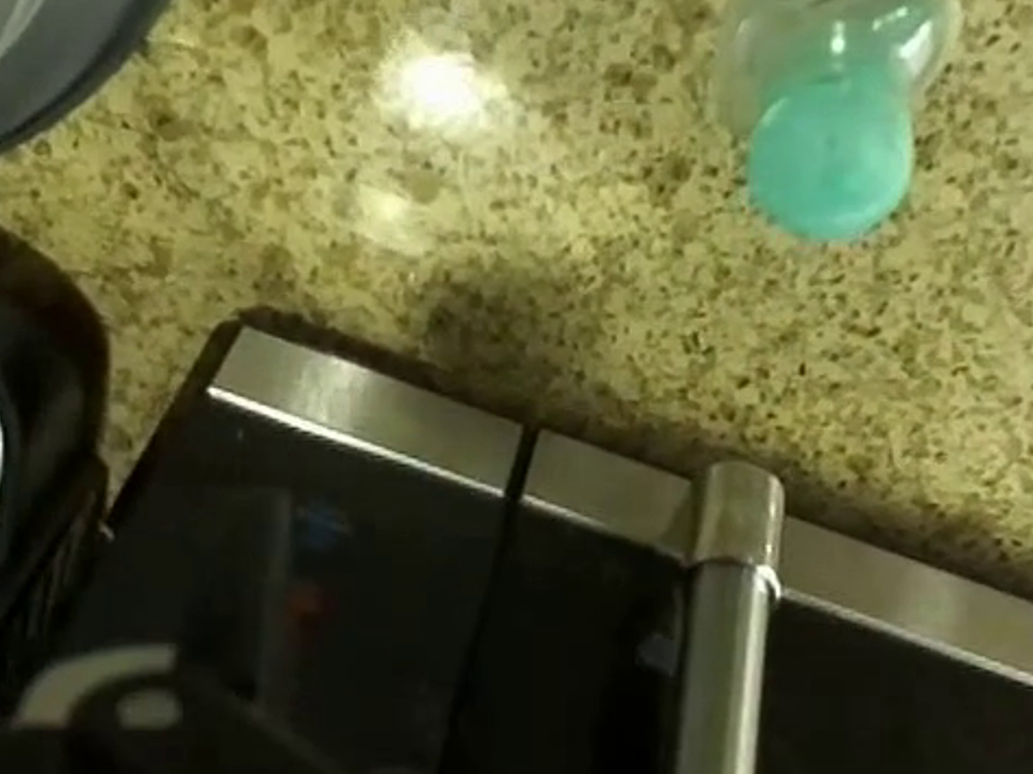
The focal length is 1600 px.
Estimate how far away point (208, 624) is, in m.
0.131
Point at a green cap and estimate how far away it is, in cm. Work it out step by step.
Position in the image: (829, 160)
Edge pixels: (830, 64), (830, 240)
Apparent size = 240 − 64 = 176 px
Real size ≈ 2.5 cm
Depth = focal length × real size ÷ apparent size = 1600 × 2.5 ÷ 176 = 22.7 cm
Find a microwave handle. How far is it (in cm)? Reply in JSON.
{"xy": [724, 687], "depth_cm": 28.9}
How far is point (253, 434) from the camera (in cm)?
35.3
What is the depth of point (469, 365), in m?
0.401
